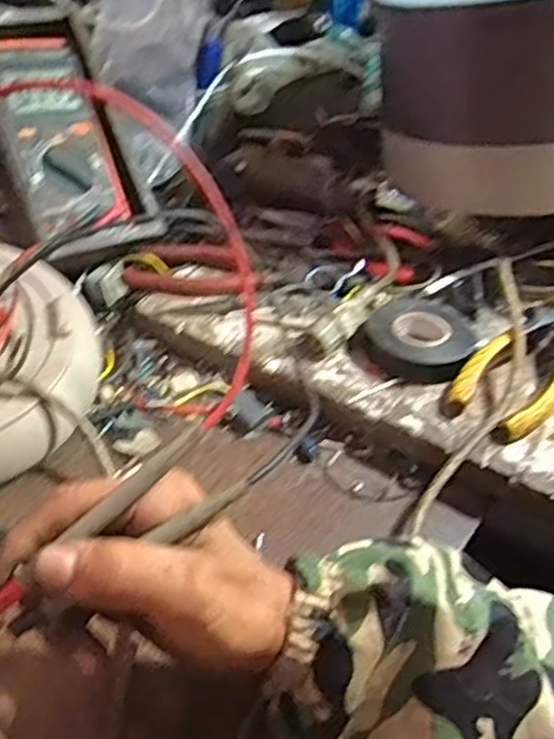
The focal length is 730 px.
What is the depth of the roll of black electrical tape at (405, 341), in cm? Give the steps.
Opposite edges: (349, 340), (478, 340)
Physical span: about 9.2 cm
Span in pixels = 478 - 349 = 129 px
Depth = focal length * physical span / span in pixels = 730 * 9.2 / 129 = 52.1 cm
